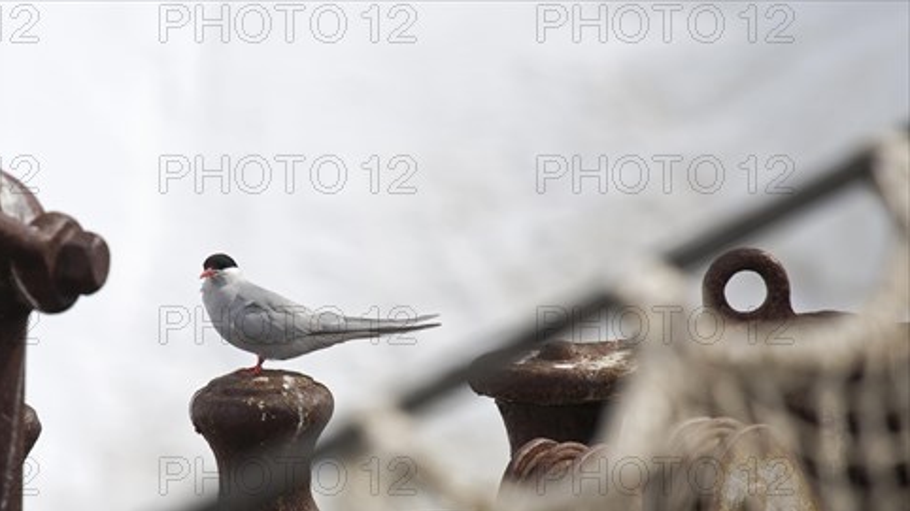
### Can the hand, opened 0.2 m, get around the metal ring? Answer yes or no.
Yes

### Distance, the white bird seen at (282, 317) to the metal ring seen at (748, 264)? Round it.
The distance is about 0.7 m.

### Let me know the depth of the metal ring. Round it.
Roughly 3.6 m.

